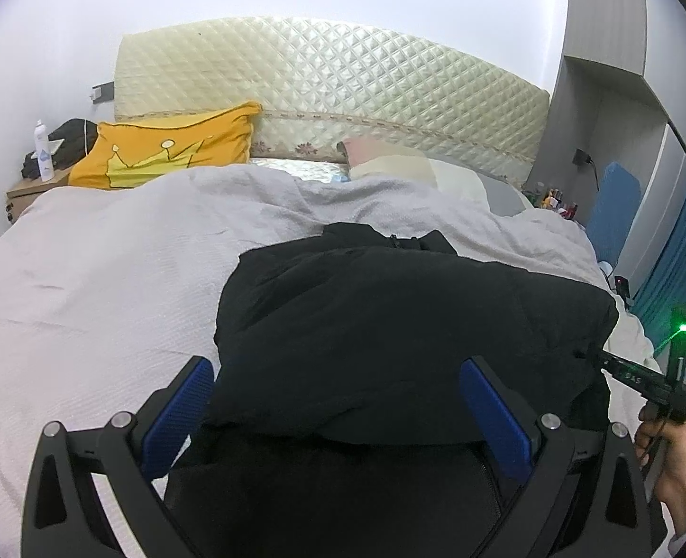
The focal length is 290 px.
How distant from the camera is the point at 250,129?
2.511ft

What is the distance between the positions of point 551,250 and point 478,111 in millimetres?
596

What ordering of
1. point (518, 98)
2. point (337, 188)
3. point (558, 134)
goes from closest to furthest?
1. point (337, 188)
2. point (518, 98)
3. point (558, 134)

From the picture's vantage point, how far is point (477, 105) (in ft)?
2.754

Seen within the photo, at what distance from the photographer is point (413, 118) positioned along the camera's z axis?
87.3 cm

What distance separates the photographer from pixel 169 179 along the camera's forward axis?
0.459 metres

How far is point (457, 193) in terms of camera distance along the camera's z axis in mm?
716

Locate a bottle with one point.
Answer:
(43, 152)

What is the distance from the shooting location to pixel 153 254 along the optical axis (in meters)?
0.371

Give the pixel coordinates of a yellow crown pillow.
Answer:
(164, 152)

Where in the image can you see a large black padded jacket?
[410, 332]

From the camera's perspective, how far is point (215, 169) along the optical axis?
491 millimetres

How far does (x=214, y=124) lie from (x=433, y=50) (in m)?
0.751

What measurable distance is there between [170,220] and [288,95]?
2.066 feet

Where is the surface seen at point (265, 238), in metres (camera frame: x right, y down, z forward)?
(-0.122, -0.063, 0.449)

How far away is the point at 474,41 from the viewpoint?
746 mm

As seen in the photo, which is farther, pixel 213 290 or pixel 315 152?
pixel 315 152

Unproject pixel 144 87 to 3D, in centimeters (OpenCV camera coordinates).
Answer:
(-67.8, -65.7, 66.6)

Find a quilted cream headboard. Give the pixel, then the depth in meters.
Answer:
(339, 85), 0.791 meters

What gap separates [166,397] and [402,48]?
1052 millimetres

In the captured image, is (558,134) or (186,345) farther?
(558,134)
